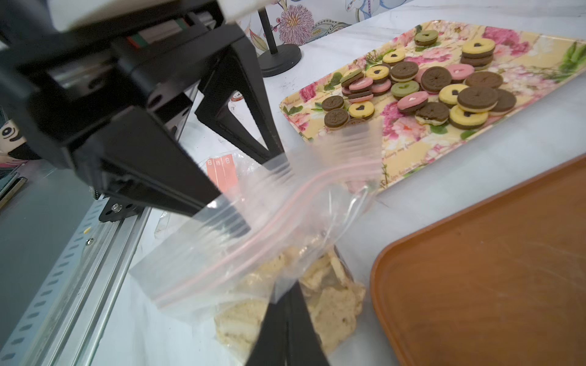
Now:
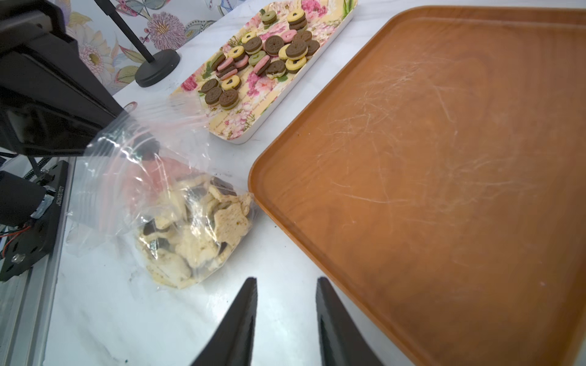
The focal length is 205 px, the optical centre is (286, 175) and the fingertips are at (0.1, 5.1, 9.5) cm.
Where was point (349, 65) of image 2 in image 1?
[582, 160]
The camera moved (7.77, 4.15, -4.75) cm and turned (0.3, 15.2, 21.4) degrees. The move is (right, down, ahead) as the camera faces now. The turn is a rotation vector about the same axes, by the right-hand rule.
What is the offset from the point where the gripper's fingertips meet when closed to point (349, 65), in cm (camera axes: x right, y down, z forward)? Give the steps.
Match in image 1: (582, 160)
Lens distortion: small
With the camera's turn undone = (582, 160) rotated by (-0.3, -15.2, -21.4) degrees = (442, 93)
Disparity in x = 442 - 349 = 93 px
Pixels from centre = 442 - 286 = 156 px
Depth = (focal length * move right - pixels from centre * move ahead) / disparity = (205 * 7.77 - 156 * (-4.75)) / 93 = (1592.85 - (-741)) / 93 = 2333.85 / 93 = 25.1 cm
Right of the camera ~ 7.8 cm
Down from the camera ~ -12.5 cm
Offset = (right, down, depth) - fingertips = (7.8, -12.5, 25.1) - (0.1, 5.1, 9.5) = (7.7, -17.6, 15.6) cm
If I closed now, would that point be between the fingertips? no
